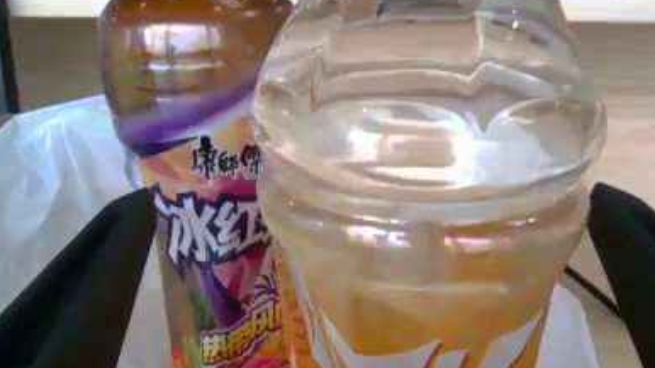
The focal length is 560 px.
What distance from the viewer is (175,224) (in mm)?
178

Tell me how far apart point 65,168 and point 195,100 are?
0.106m

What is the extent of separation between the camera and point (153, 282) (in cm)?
28.3

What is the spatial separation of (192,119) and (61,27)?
0.369 metres

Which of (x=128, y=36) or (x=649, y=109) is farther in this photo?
(x=649, y=109)

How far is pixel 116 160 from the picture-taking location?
0.784 ft

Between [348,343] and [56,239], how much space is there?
0.632 feet

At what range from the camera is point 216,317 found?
19.1 centimetres

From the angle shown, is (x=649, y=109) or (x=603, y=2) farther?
(x=649, y=109)

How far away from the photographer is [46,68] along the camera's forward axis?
0.486 meters

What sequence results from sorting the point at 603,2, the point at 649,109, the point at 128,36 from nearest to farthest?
the point at 128,36
the point at 603,2
the point at 649,109

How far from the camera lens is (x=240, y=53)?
0.528 feet

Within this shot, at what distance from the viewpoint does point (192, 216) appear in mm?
172

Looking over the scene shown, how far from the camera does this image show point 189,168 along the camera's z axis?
16.5 centimetres

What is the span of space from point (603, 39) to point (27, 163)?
1.150 ft

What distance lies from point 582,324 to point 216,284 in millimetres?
134

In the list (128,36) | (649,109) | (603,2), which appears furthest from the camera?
(649,109)

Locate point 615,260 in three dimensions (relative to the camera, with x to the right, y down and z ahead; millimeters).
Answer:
(58, 16, 111)

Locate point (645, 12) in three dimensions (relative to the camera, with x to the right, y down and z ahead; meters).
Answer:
(0.156, -0.084, 0.277)

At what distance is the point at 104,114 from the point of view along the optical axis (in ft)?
0.764

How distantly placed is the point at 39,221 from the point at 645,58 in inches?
14.72

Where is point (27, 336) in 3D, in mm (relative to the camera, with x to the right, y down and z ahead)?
(-44, 22, 80)
